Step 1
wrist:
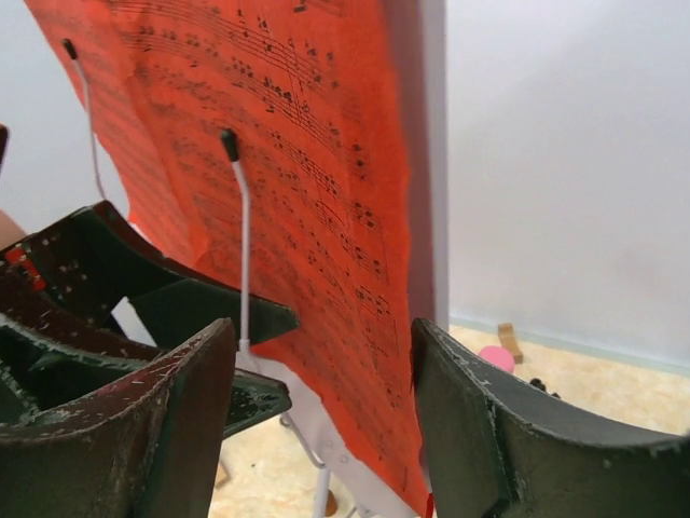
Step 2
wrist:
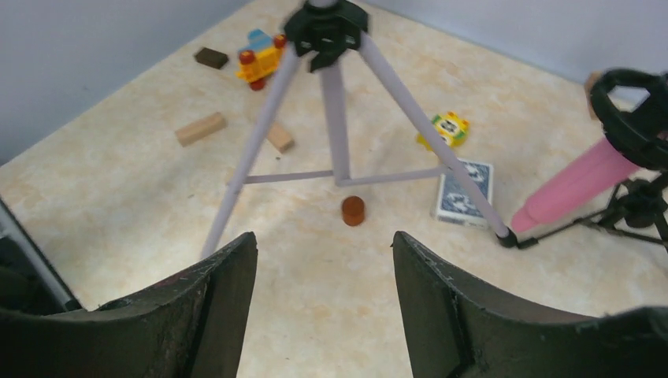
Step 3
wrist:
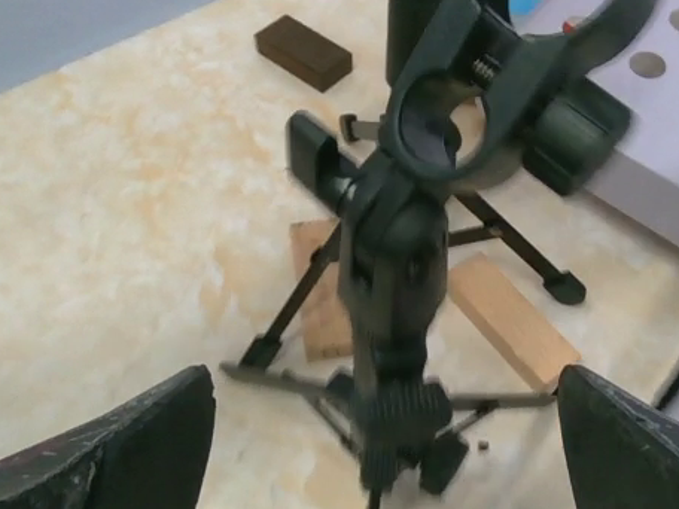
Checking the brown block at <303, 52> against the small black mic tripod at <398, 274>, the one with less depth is the small black mic tripod.
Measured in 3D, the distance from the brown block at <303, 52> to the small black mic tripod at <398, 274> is 328 millimeters.
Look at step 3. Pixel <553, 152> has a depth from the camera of 98 millimeters.
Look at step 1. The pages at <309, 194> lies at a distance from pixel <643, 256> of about 696 millimeters.
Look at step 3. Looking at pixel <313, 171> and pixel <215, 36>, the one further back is pixel <215, 36>.
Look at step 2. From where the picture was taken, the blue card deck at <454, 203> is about 422 millimeters away.
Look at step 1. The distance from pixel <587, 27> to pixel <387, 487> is 553 millimeters.
